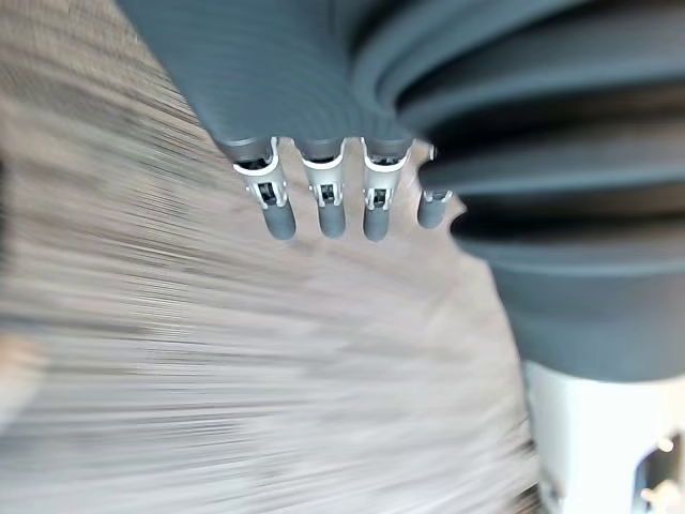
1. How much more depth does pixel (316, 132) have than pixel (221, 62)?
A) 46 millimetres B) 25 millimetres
B)
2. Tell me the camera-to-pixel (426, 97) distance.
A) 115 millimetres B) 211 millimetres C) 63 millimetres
C)
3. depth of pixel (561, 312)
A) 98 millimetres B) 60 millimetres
A)
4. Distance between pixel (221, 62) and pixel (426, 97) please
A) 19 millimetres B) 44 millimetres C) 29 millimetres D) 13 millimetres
B)
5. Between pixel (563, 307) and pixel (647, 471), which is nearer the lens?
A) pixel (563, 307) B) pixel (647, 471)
A)
